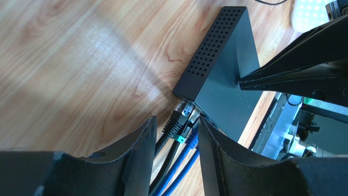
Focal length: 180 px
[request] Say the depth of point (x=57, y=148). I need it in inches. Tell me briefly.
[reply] 4.1 in, roughly.
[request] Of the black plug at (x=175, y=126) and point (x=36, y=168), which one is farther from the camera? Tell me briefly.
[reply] The black plug at (x=175, y=126) is further away.
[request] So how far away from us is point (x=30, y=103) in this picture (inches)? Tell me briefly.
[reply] Approximately 3.4 in.
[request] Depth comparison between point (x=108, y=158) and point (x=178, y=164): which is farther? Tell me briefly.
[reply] My answer is point (x=178, y=164).
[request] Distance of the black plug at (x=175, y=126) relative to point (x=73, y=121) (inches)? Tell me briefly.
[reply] They're about 3.0 in apart.
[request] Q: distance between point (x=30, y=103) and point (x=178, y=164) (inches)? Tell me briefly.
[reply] Estimated: 5.0 in.
